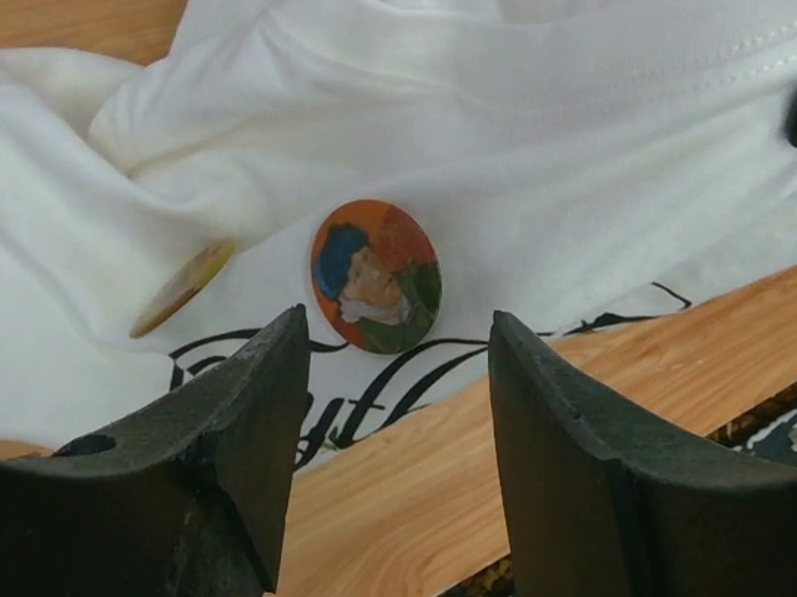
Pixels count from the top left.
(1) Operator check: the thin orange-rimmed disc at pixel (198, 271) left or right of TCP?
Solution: I'm going with left.
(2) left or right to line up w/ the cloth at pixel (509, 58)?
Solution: That's right.
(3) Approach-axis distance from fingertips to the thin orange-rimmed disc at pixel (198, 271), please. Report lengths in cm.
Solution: 4.5 cm or so.
